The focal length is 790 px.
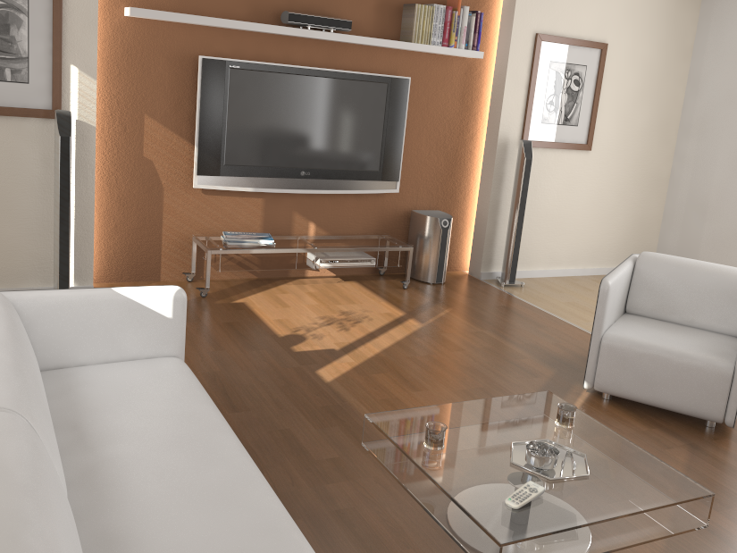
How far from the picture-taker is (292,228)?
5915 mm

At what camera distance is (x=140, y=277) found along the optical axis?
18.1 ft

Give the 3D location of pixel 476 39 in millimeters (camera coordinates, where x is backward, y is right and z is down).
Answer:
(-5968, 824, -1806)

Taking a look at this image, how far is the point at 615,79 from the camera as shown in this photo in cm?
657

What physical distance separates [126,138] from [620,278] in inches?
127

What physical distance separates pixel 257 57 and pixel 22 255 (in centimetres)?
200

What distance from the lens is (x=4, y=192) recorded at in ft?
15.6

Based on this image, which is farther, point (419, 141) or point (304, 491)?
point (419, 141)

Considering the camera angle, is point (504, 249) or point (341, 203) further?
point (504, 249)

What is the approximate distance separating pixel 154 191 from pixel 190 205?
0.86ft

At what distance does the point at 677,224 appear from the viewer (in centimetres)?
709

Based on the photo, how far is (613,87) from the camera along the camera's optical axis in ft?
21.6

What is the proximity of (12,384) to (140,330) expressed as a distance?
1055 millimetres

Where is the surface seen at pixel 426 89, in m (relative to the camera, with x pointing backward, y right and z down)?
(-6.09, 0.45, -1.45)

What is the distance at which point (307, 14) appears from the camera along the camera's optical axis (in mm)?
5357

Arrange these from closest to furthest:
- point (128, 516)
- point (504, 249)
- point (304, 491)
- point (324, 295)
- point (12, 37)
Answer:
point (128, 516) < point (304, 491) < point (12, 37) < point (324, 295) < point (504, 249)

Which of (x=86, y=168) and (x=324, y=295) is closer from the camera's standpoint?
(x=86, y=168)

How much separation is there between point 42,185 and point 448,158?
9.96 ft

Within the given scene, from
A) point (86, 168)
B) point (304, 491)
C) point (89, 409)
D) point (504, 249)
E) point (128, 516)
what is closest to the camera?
point (128, 516)

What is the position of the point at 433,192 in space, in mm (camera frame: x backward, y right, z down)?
(-6372, 528, -679)

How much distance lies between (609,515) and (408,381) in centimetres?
181

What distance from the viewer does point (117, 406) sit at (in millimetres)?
2754

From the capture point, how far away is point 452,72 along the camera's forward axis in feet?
20.2
